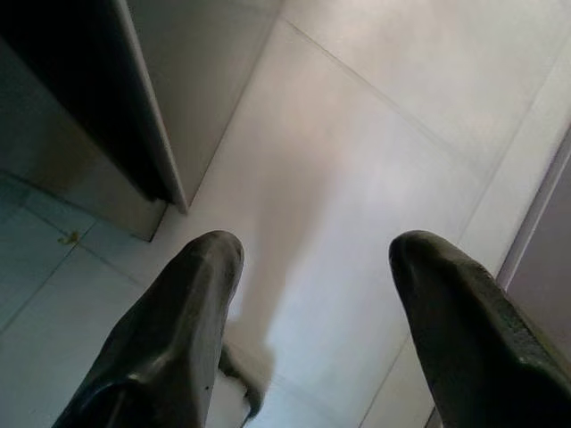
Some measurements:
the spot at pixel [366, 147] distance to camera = 715 mm
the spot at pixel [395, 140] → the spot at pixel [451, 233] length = 217 mm
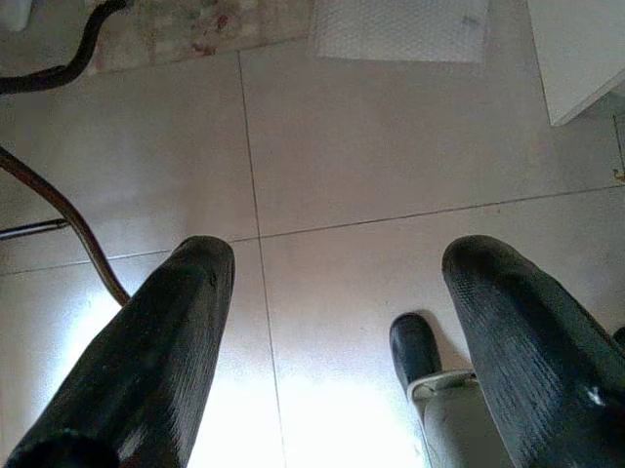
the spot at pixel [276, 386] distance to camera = 648 mm
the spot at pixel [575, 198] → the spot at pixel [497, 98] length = 198 mm
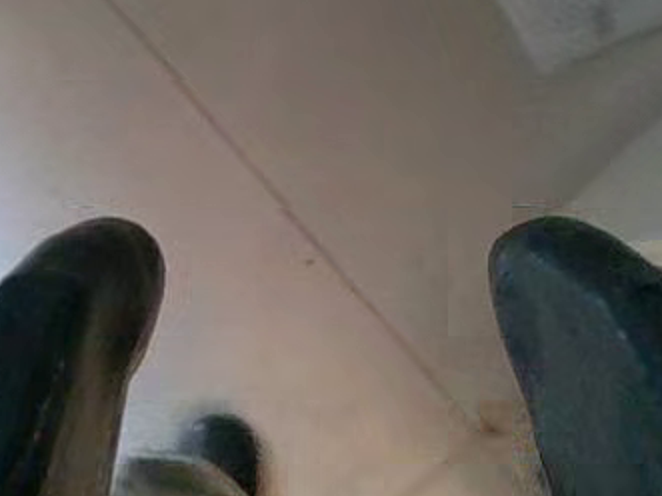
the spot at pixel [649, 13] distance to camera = 620 mm
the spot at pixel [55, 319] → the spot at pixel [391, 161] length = 554 mm
